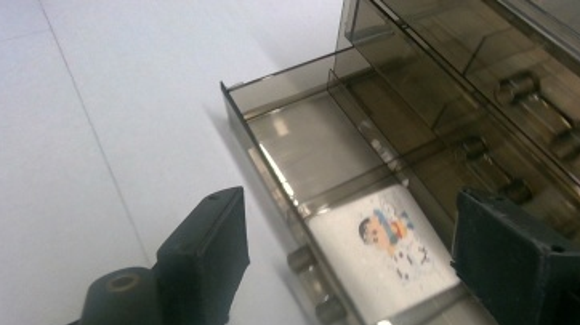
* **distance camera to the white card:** 16.3 centimetres.
